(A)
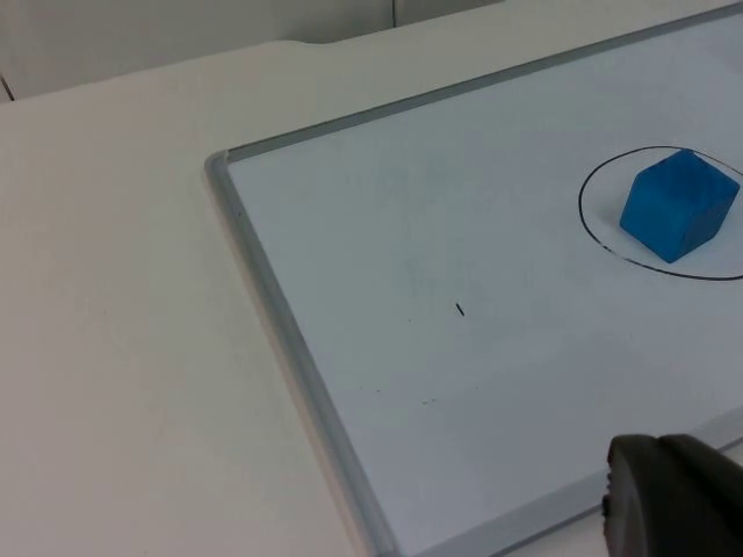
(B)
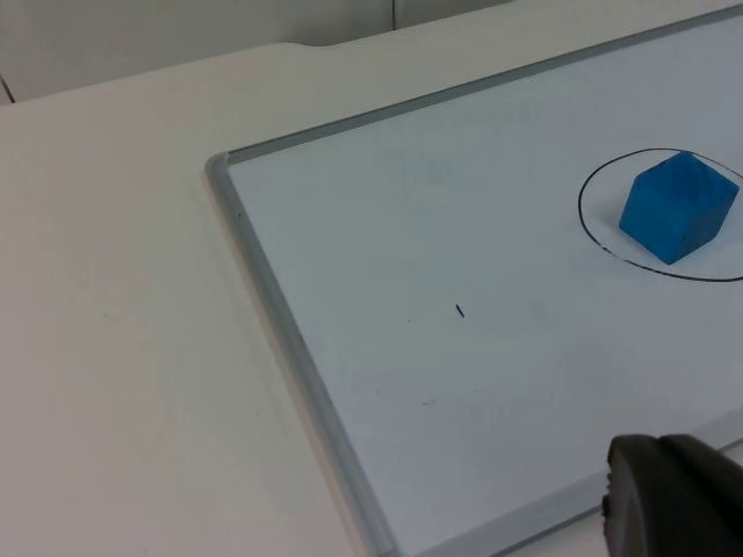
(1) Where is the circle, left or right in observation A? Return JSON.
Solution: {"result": "right"}
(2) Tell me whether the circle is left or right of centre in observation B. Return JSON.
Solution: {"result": "right"}
